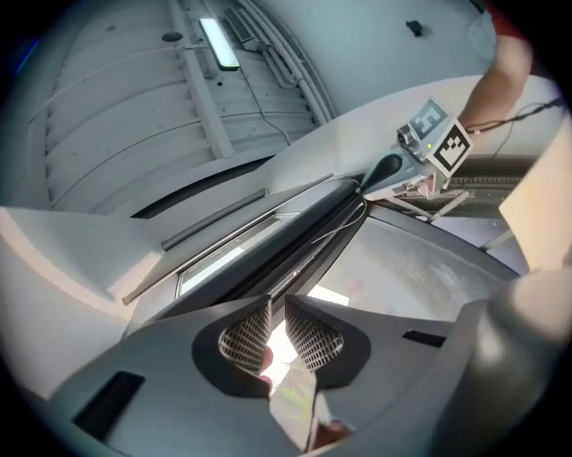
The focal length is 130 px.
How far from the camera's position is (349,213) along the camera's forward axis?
33.1 centimetres

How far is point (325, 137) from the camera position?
1.546 ft

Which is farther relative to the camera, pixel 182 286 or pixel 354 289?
pixel 182 286

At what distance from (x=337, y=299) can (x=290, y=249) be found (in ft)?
0.444

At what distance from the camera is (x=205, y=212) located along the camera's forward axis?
772 millimetres

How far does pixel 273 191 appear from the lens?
3.016 ft

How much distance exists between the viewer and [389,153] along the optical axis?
0.184 m

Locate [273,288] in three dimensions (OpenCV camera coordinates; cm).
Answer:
(-1.7, 9.6, 20.2)

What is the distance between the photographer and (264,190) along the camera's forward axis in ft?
3.188

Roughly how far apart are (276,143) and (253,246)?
1.512 metres

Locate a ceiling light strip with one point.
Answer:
[219,42]

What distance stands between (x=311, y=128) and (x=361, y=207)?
1915 mm

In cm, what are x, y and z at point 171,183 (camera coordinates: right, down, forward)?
(-75.3, -29.6, 72.1)

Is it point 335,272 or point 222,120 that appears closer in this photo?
point 335,272

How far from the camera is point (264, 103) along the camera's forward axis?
4.137ft

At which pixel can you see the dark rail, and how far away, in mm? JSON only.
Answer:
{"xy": [295, 245], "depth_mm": 253}

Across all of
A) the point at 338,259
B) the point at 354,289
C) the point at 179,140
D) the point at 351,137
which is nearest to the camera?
the point at 354,289

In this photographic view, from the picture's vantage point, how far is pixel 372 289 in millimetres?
240

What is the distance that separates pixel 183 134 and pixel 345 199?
1.370 metres
